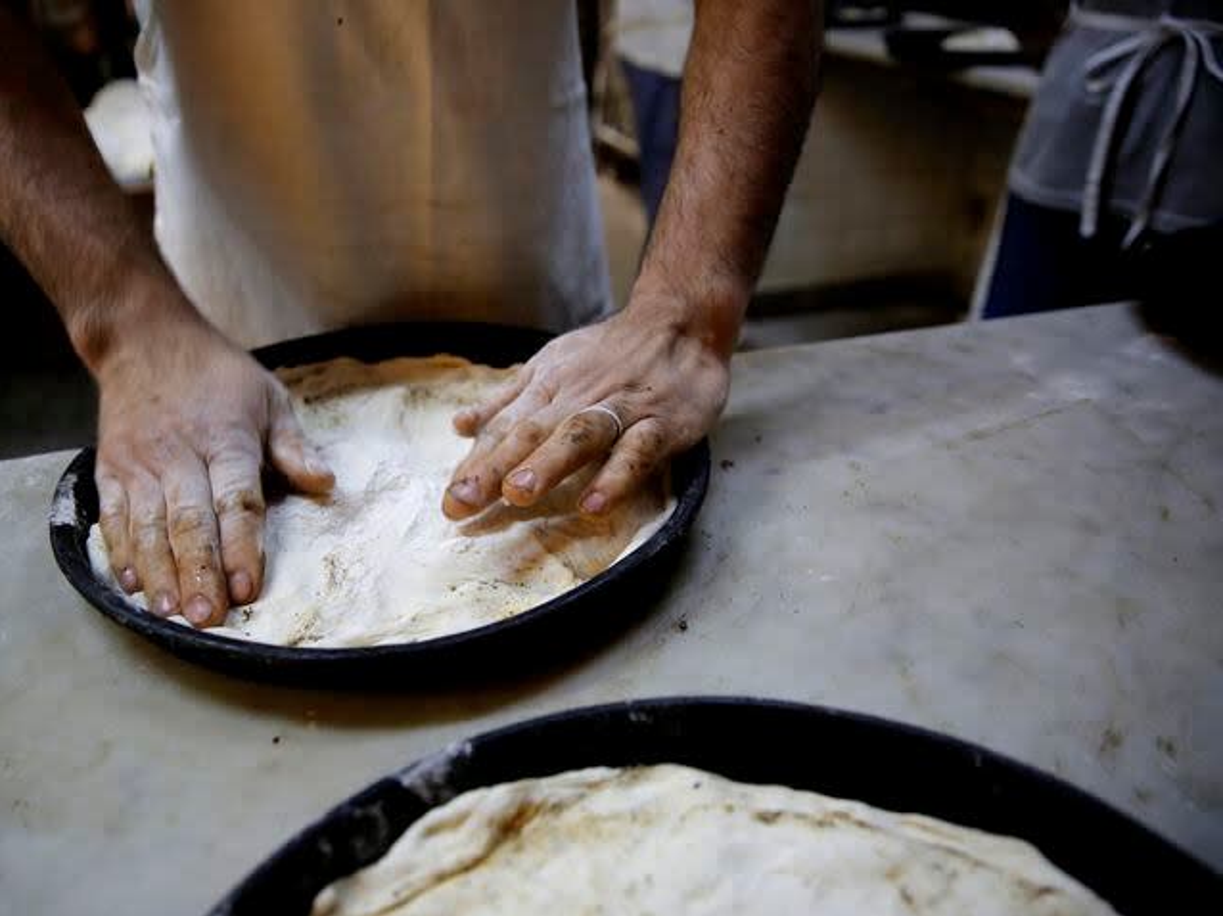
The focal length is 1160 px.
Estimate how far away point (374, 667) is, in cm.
55.0
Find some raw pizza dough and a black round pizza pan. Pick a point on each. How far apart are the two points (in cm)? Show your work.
Raw pizza dough: at (405, 529), depth ≈ 66.7 cm
Black round pizza pan: at (422, 656), depth ≈ 54.6 cm
Difference in the image plane ≈ 5.8 cm
Depth difference = 66.7 - 54.6 = 12.1 cm
Straight-line distance = sqrt(difference in the image plane^2 + depth difference^2) = sqrt(5.8^2 + 12.1^2) = 13.4 cm
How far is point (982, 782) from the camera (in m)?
0.478
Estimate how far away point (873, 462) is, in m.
0.725
